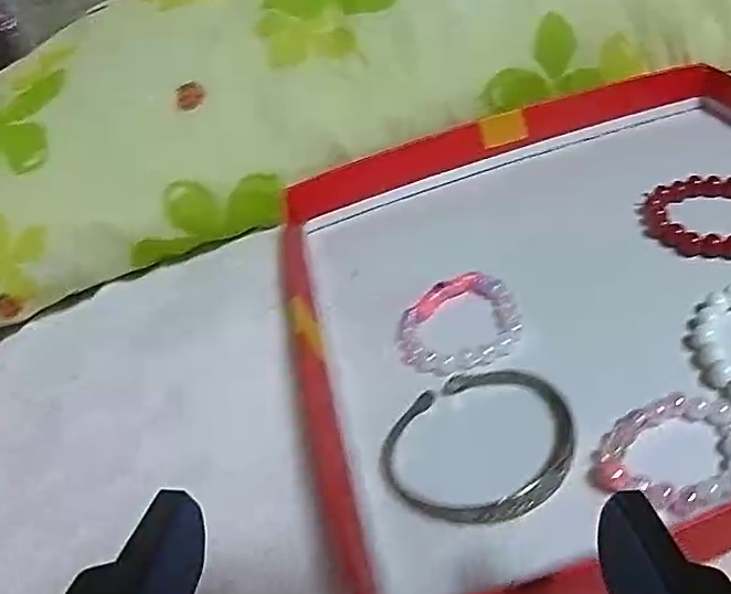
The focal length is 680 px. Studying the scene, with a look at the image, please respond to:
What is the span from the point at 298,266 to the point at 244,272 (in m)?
0.067

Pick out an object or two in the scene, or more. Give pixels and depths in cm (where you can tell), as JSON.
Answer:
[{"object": "silver bangle", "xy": [477, 457]}, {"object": "green leaf-print pillow", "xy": [353, 54], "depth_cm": 39.2}, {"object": "red bead bracelet", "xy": [712, 216]}]

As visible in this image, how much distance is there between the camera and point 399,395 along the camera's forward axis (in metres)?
0.249

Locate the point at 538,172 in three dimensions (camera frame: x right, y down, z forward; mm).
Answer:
(92, -67, 352)

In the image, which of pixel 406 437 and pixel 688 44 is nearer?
pixel 406 437

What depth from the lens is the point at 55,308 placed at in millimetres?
410

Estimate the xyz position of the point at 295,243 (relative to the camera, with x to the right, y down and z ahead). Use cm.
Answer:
(-3.5, -2.6, 33.3)

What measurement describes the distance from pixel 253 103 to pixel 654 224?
0.235 metres

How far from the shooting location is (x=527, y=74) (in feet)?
1.284

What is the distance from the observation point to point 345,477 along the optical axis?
0.697ft

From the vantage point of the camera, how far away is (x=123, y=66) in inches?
16.02

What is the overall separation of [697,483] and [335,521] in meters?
0.108

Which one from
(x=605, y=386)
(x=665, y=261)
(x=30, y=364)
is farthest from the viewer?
(x=30, y=364)

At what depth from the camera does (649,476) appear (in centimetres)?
18.8

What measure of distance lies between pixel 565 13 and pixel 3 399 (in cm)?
40.6

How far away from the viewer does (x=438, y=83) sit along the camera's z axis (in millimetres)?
388

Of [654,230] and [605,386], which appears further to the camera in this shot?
[654,230]

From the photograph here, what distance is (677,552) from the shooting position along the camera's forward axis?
0.088 metres
